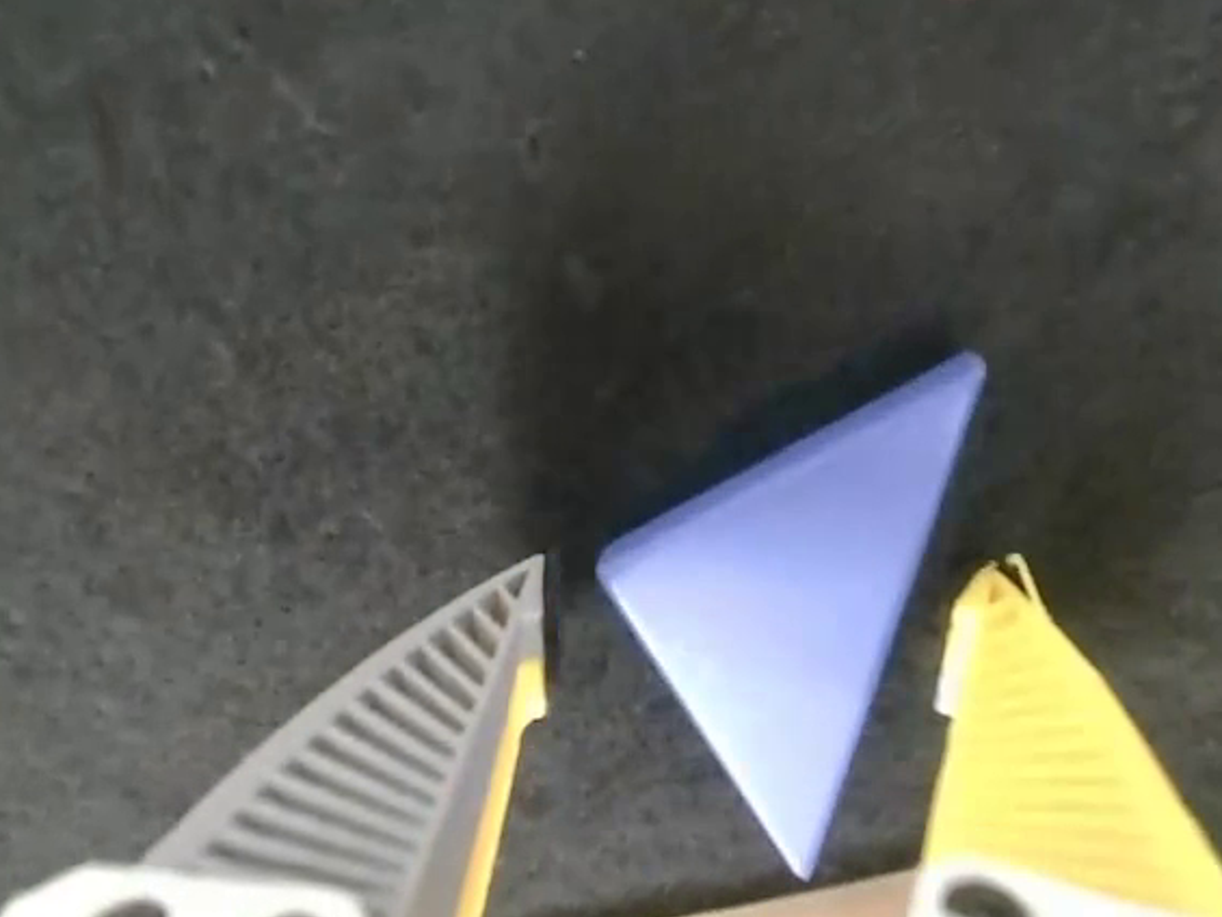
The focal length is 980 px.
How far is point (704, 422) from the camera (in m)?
0.118
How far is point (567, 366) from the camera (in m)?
0.117
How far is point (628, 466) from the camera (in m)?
0.121
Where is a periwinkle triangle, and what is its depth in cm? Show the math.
Pixel: (805, 582)
Edge pixels: (617, 521), (901, 620)
Size in the image = √((901 − 617)² + (620 − 521)²) = 301 px
Real size ≈ 3.7 cm
Distance = focal length × real size / size in the image = 980 × 3.7 / 301 = 12.0 cm
